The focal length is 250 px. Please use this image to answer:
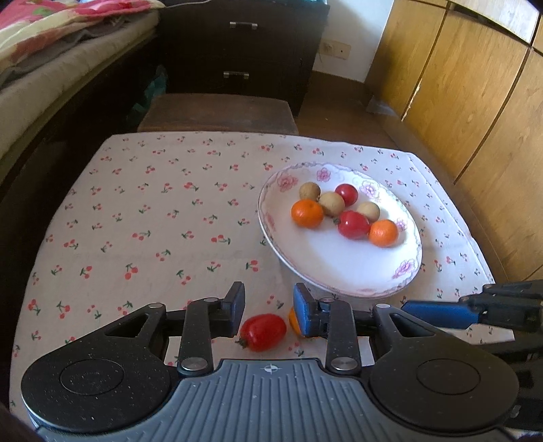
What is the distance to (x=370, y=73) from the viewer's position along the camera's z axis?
1.115 meters

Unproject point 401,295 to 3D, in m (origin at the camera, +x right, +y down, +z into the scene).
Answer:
(0.138, 0.069, 0.237)

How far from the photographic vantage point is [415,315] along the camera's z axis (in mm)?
148

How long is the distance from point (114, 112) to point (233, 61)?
0.498 m

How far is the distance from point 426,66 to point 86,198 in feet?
3.790

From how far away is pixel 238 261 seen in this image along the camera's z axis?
23.2 centimetres

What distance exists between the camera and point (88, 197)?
0.240m

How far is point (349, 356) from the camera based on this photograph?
63mm

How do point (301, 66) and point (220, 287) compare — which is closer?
point (220, 287)

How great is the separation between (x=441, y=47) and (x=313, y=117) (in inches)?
25.54

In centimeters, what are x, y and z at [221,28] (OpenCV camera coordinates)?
(-16.3, -66.3, 63.2)

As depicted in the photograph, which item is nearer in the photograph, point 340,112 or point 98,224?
point 98,224

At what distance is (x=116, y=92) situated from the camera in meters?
0.415

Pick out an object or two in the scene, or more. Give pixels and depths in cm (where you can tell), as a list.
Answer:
- red tomato (262,332): 17.4 cm
- cherry-print tablecloth (136,221): 23.6 cm
- orange (293,321)
- plate (326,269): 23.8 cm
- dark stool (217,112): 41.1 cm

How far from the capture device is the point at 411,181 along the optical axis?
0.377 meters

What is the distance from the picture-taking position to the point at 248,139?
365 millimetres

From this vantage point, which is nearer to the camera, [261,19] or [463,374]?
[463,374]

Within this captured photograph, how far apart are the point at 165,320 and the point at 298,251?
167 mm
